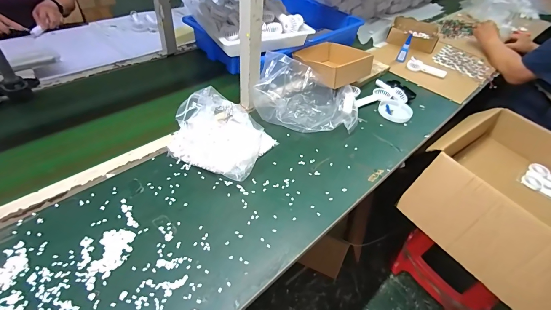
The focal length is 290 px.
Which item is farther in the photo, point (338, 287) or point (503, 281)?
point (338, 287)

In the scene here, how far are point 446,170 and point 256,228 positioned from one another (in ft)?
1.94

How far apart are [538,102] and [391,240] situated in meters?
0.81

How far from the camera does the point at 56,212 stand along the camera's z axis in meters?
0.57

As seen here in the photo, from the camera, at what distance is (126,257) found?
1.666 ft

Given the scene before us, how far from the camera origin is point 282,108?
32.34 inches

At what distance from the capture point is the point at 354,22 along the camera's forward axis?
125.3cm

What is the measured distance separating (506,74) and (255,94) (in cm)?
108.5

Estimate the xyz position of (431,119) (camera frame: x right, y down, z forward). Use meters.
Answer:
(0.486, -0.110, 0.894)

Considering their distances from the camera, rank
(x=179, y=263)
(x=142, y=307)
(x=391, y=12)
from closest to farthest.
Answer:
(x=142, y=307), (x=179, y=263), (x=391, y=12)

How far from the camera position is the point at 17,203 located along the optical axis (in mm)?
573

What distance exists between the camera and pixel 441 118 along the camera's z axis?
2.982 ft

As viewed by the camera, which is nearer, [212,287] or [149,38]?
[212,287]

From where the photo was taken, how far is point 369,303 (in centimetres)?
122.6

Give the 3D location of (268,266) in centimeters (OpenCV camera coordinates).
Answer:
(-1.3, 20.0, 51.3)

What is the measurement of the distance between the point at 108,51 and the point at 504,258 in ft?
4.92

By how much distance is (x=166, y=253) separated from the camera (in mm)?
518

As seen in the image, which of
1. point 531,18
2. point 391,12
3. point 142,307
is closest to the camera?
point 142,307

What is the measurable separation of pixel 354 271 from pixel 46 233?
3.745ft

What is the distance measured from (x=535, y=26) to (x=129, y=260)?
2.56 meters

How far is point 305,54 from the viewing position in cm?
105.5

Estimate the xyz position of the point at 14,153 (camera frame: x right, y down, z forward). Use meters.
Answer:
(-0.607, -0.004, 0.666)

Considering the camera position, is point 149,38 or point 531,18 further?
point 531,18
